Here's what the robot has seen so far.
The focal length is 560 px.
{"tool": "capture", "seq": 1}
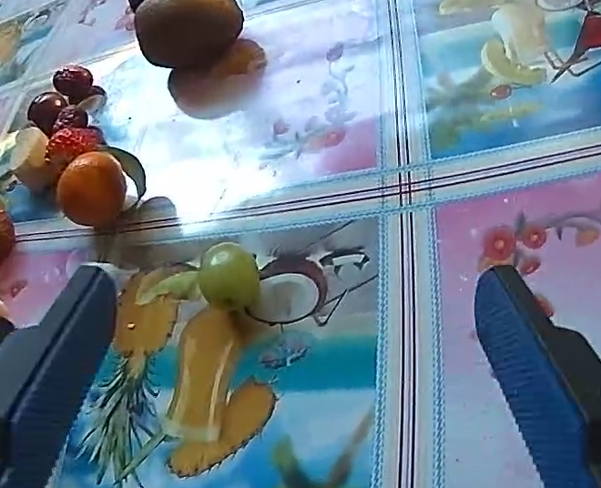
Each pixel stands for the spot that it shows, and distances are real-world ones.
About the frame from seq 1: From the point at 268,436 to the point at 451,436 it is 5.9 centimetres.
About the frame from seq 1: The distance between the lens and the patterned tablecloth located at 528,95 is 21.6 centimetres.
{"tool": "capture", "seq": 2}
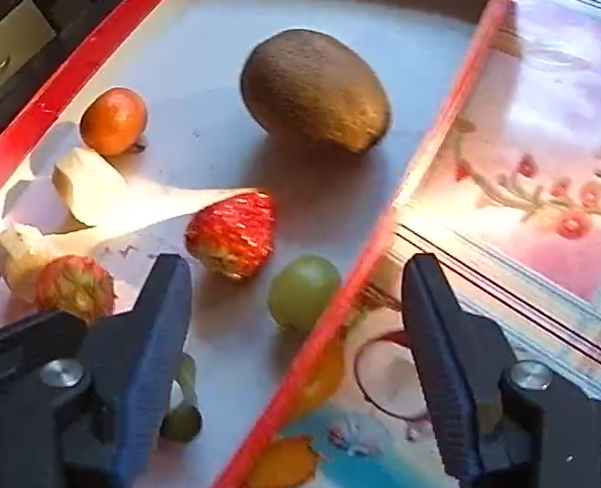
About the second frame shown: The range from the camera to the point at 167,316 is 10.3 centimetres.
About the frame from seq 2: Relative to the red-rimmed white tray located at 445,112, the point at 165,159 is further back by 6.7 centimetres.
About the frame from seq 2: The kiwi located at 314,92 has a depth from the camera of 19.0 centimetres.
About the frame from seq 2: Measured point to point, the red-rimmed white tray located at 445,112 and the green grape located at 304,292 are 7.4 centimetres apart.
